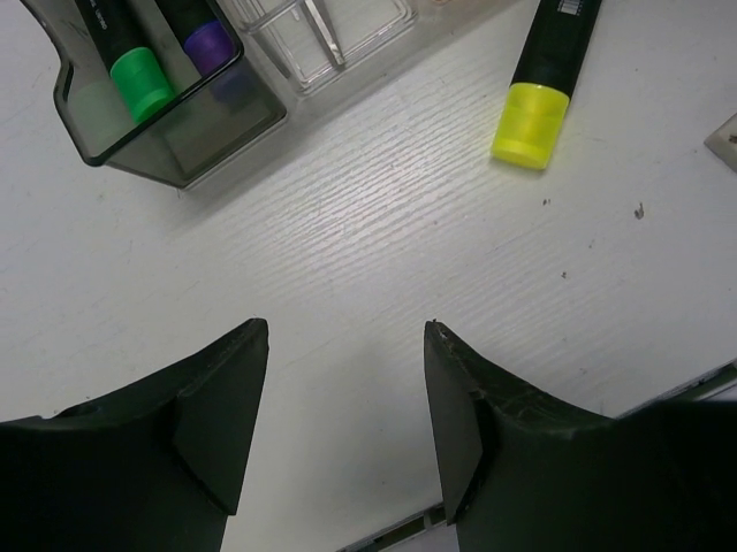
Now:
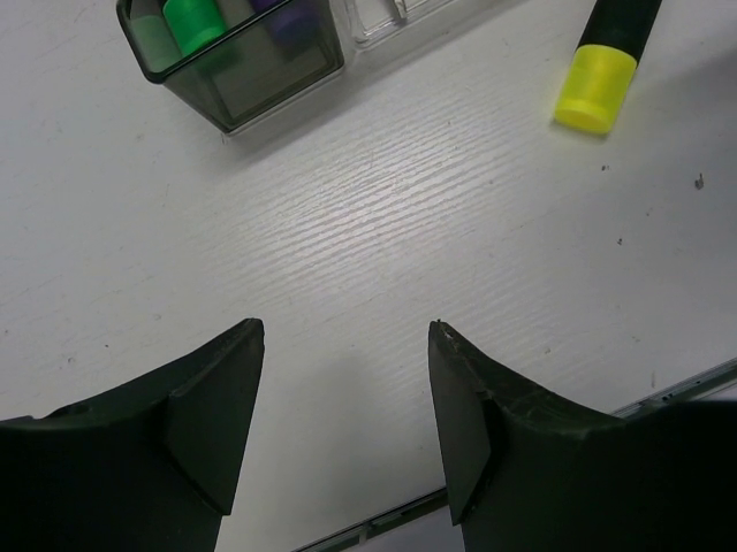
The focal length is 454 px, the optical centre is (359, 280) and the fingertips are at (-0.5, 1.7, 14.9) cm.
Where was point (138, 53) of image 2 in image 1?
[76, 137]
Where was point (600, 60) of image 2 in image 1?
[532, 99]
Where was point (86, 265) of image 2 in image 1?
[63, 321]
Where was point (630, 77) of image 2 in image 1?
[563, 112]
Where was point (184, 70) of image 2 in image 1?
[129, 143]
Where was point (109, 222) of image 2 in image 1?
[80, 280]
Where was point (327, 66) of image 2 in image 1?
[272, 115]
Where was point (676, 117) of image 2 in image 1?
[614, 147]
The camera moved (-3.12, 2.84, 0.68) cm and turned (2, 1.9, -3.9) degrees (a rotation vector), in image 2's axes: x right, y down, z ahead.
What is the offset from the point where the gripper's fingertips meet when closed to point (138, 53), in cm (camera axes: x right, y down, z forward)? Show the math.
Same point in image 1: (76, 137)
Lens distortion: small
Without the rotation = (76, 137) rotated by (-2, -1.9, 3.9) degrees = (68, 132)
Disparity in y = 132 − 53 = 79 px
Pixels from centre = 132 − 280 = -148 px
Depth = (focal length × move down − pixels from centre × move ahead) ÷ disparity = (454 × 2.84 − (-148) × 0.68) ÷ 79 = (1289.36 − (-100.64)) ÷ 79 = 1390 ÷ 79 = 17.6 cm
Right of the camera ≈ -8.7 cm
Down from the camera ≈ -8.9 cm
From the fingertips = (right, down, depth) − fingertips = (-8.7, -8.9, 17.6) − (-0.5, 1.7, 14.9) = (-8.2, -10.6, 2.7) cm
Would closing now pinch that exact spot? no
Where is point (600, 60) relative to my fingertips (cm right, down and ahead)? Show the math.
Same point in image 1: (532, 99)
Lens distortion: small
Without the rotation = (532, 99) rotated by (-2, -1.9, 3.9) degrees = (524, 131)
Disparity in x = 524 − 600 = -76 px
Pixels from centre = 524 − 359 = 165 px
Depth = (focal length × move right − pixels from centre × move ahead) ÷ disparity = (454 × (-3.12) − 165 × 0.68) ÷ (-76) = (-1416.48 − 112.2) ÷ (-76) = -1528.68 ÷ (-76) = 20.1 cm
Right of the camera ≈ 10.8 cm
Down from the camera ≈ -9.9 cm
From the fingertips = (right, down, depth) − fingertips = (10.8, -9.9, 20.1) − (-0.5, 1.7, 14.9) = (11.3, -11.6, 5.2) cm
Would closing now pinch that exact spot? no
